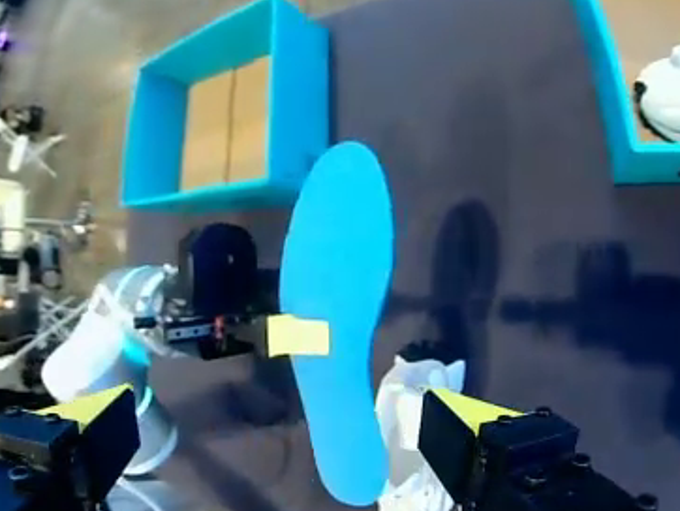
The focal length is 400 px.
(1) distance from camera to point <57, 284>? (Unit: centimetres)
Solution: 279.5 centimeters
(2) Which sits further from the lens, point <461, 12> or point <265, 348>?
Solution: Point <461, 12>
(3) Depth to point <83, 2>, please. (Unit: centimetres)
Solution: 320.3 centimeters
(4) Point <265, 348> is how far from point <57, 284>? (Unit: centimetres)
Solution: 348.7 centimeters
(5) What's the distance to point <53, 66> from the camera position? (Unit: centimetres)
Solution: 341.5 centimeters
